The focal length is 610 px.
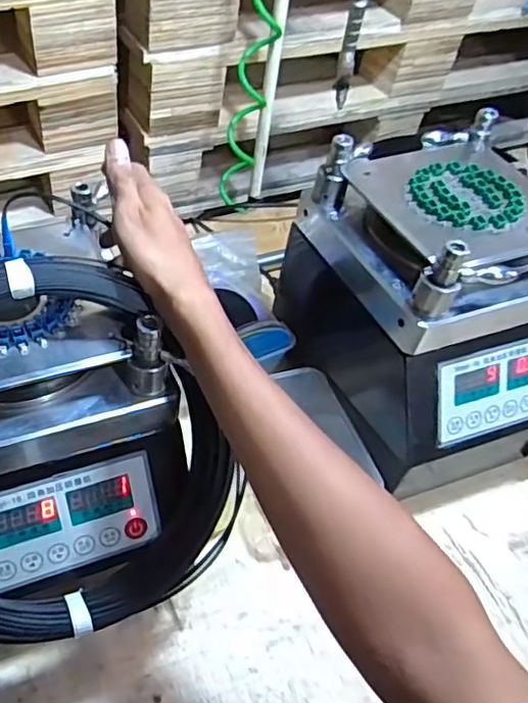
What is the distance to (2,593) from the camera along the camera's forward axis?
1.466 feet

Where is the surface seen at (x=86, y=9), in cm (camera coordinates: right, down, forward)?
(-24.5, -45.9, 80.8)

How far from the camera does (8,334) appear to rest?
420 mm

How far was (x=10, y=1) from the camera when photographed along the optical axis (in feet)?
2.447

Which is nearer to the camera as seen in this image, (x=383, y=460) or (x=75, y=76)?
(x=383, y=460)

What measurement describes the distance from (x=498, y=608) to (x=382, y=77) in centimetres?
88.5

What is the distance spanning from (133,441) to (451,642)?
26.3 centimetres

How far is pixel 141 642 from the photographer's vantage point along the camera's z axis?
551mm

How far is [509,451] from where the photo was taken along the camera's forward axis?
2.443ft

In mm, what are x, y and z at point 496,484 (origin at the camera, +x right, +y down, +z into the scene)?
(256, 155, 748)

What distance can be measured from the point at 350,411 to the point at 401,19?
72.1cm

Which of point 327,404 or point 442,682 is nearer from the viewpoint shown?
point 442,682

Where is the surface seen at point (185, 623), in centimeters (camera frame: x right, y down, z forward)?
(-7.9, 26.6, 57.2)

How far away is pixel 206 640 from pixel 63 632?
0.177 m

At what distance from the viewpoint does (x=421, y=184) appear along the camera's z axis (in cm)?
63.6

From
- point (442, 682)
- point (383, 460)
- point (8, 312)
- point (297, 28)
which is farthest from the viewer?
point (297, 28)

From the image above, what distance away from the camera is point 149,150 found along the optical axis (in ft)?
3.235

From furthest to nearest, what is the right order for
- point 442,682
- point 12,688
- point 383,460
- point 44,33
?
point 44,33, point 383,460, point 12,688, point 442,682

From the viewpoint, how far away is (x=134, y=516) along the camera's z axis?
1.609 feet

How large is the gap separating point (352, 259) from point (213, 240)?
7.44 inches

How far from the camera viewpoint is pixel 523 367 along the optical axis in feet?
2.172

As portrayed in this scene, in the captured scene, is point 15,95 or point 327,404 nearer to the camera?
point 327,404

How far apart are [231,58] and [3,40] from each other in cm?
34.4
